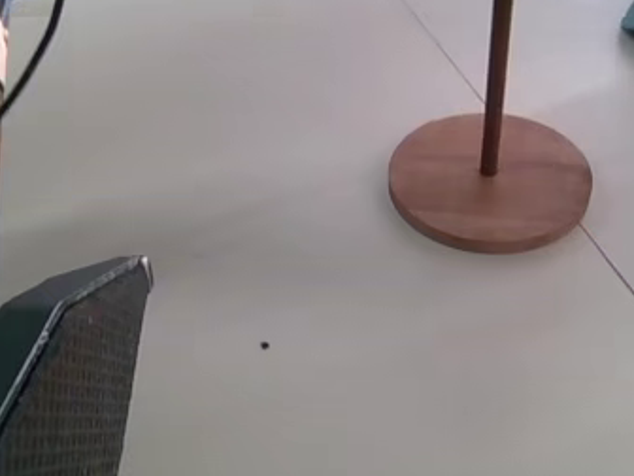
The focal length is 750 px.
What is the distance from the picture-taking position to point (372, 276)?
46.7 centimetres

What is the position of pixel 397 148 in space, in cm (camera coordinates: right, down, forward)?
(6.0, -6.6, 54.9)

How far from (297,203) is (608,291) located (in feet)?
0.692

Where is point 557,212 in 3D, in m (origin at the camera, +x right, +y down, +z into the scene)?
(0.158, -0.017, 0.489)

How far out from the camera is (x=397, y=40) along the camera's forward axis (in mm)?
672

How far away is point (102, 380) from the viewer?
8.4cm

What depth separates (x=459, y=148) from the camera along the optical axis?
543mm

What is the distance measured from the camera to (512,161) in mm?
529

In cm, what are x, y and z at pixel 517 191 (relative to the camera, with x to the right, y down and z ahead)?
(13.7, -3.2, 50.6)

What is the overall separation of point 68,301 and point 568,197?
468 mm

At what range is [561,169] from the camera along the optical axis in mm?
521

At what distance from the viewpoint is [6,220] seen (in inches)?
20.92

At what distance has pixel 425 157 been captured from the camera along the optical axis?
0.540 m

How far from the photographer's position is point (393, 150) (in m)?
0.560
